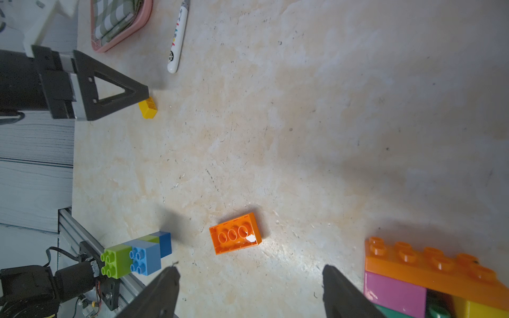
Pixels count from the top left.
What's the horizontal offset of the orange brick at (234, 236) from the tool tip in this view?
That's 0.8 in left.
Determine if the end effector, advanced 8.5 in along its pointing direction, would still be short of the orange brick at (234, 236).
nope
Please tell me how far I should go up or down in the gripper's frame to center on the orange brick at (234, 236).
You'd move 2.8 in down.
